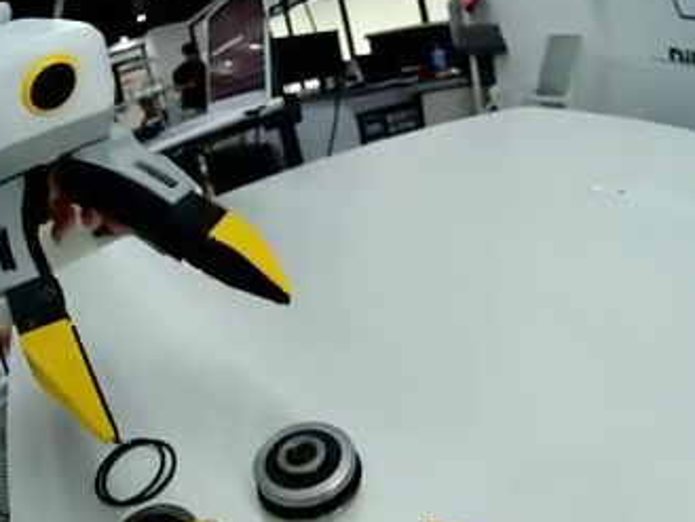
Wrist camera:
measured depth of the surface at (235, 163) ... 244.2 cm.
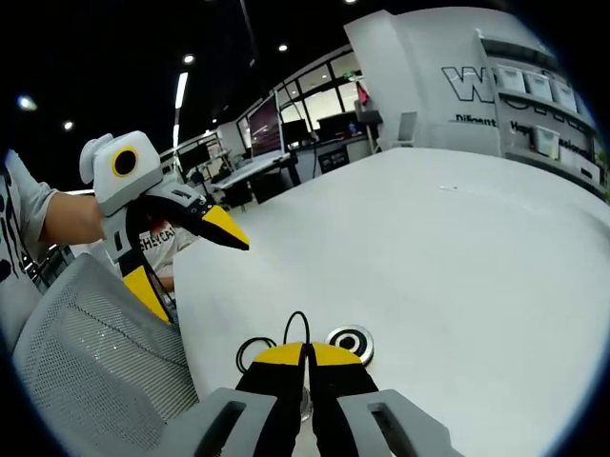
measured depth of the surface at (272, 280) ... 27.7 cm.
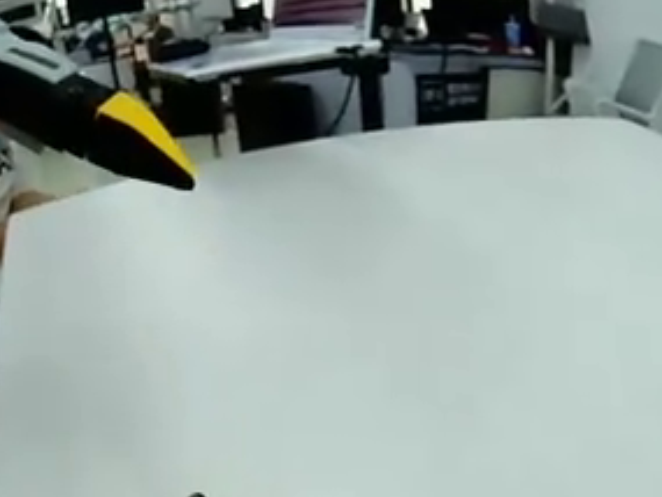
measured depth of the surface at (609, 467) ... 17.6 cm.
